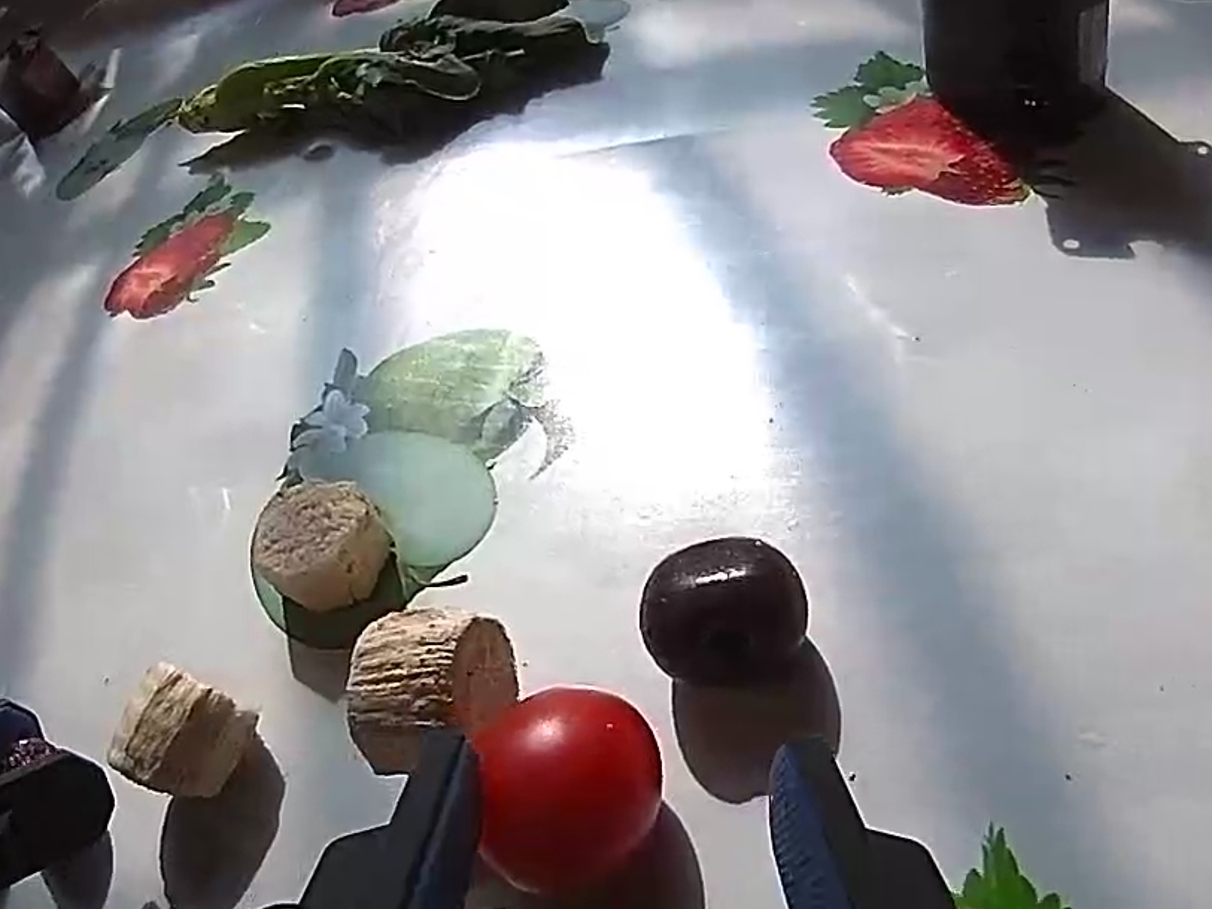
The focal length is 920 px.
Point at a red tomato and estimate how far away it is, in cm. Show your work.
Pixel: (570, 765)
Edge pixels: (560, 687), (579, 888)
Apparent size = √((579 - 560)² + (888 - 687)²) = 202 px
Actual size ≈ 2.8 cm
Depth = focal length · actual size / apparent size = 920 · 2.8 / 202 = 12.8 cm
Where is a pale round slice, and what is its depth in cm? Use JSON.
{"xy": [321, 543], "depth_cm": 17.0}
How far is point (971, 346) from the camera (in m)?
0.18
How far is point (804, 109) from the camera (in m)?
0.25
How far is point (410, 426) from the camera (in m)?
0.21
